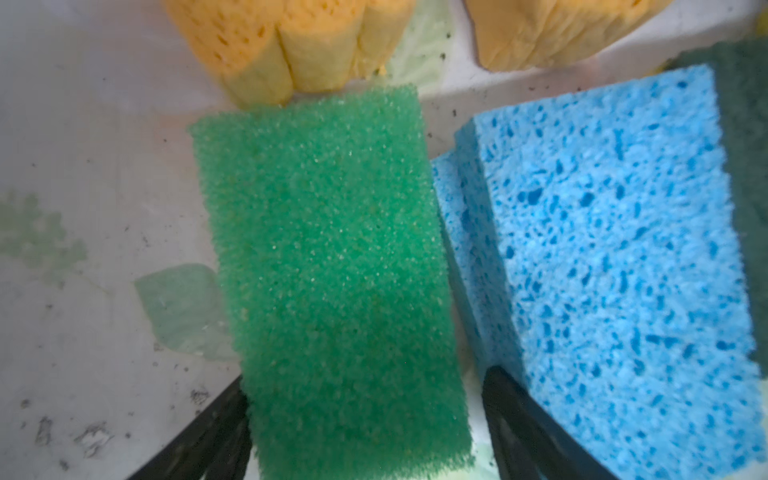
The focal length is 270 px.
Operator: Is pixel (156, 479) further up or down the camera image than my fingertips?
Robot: Pixel (156, 479) is further down in the camera image.
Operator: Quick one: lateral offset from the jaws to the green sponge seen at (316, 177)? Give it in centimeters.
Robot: Measured left/right from the fingertips, the green sponge seen at (316, 177) sits 1.6 centimeters to the left.
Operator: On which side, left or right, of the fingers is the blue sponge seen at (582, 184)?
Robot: Horizontally, the blue sponge seen at (582, 184) is offset from the gripper to the right.
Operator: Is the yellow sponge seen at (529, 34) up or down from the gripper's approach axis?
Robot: To aim directly at the yellow sponge seen at (529, 34), the end effector must shift, in its own frame, up.
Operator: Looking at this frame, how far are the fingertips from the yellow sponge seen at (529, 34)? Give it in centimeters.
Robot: From the fingertips, the distance to the yellow sponge seen at (529, 34) comes to 12.0 centimeters.
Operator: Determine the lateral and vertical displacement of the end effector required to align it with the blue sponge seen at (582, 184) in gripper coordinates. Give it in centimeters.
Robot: The alignment correction needed for the blue sponge seen at (582, 184) in the gripper's own frame is 6.2 centimeters to the right and 6.4 centimeters up.
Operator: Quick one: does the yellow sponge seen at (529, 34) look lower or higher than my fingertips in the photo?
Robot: The yellow sponge seen at (529, 34) is higher in the photo.
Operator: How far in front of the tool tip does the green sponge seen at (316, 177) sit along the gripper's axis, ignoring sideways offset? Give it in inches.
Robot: Moving straight along its axis, the tool tip reaches the level of the green sponge seen at (316, 177) after 0.6 inches.
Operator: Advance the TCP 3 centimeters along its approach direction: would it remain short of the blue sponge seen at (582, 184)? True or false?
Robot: false
